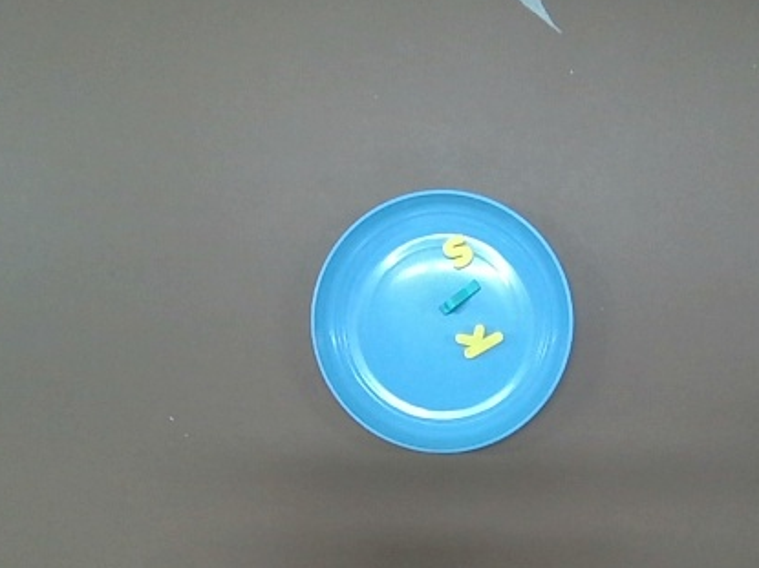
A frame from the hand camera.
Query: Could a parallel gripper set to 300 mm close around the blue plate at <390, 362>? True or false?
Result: true
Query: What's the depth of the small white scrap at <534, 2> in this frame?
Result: The small white scrap at <534, 2> appears at a camera distance of 531 mm.
